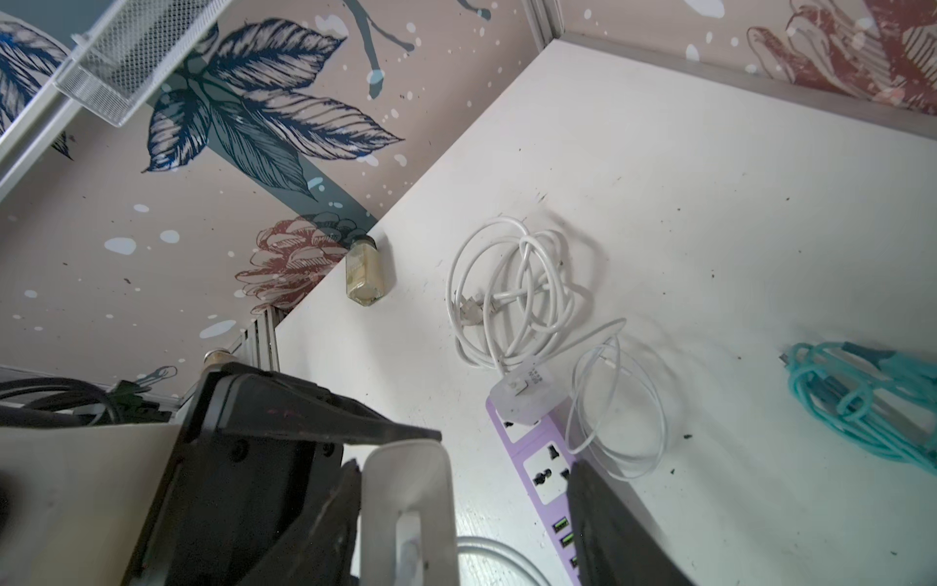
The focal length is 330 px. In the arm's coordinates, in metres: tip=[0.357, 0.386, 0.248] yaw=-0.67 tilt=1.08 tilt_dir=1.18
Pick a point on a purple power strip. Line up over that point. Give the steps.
Purple power strip: at (541, 456)
Where the gripper would land: (467, 477)
Error right in the picture ~ -0.034 m (as if seen from straight overhead; perspective puts the point's pixel right of the landing spot)
Error up in the picture ~ 0.029 m
Picture right, in the arm's axes = (cos(yaw), sin(yaw)) = (cos(-0.67), sin(-0.67)) = (0.784, -0.621)
Picture up, in the arm's axes = (-sin(yaw), cos(yaw)) = (0.621, 0.784)
Move = error right * picture right + error up * picture up = -0.034 * (0.784, -0.621) + 0.029 * (0.621, 0.784) = (-0.009, 0.044) m
Target = tip + move = (0.357, 0.386) + (-0.009, 0.044) = (0.348, 0.430) m
Length of the move = sqrt((-0.009)**2 + 0.044**2) = 0.045 m
Lined up before moving (within 0.02 m)? 0.045 >= 0.02, so no
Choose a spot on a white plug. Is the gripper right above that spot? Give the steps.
White plug: at (525, 400)
Where the gripper would land: (467, 477)
Error right in the picture ~ -0.028 m (as if seen from straight overhead; perspective puts the point's pixel right of the landing spot)
Error up in the picture ~ 0.059 m
Picture right, in the arm's axes = (cos(yaw), sin(yaw)) = (cos(-0.67), sin(-0.67)) = (0.784, -0.621)
Picture up, in the arm's axes = (-sin(yaw), cos(yaw)) = (0.621, 0.784)
Move = error right * picture right + error up * picture up = -0.028 * (0.784, -0.621) + 0.059 * (0.621, 0.784) = (0.015, 0.064) m
Target = tip + move = (0.357, 0.386) + (0.015, 0.064) = (0.372, 0.450) m
Length of the move = sqrt(0.015**2 + 0.064**2) = 0.066 m
Lined up (within 0.02 m)? 0.066 >= 0.02, so no
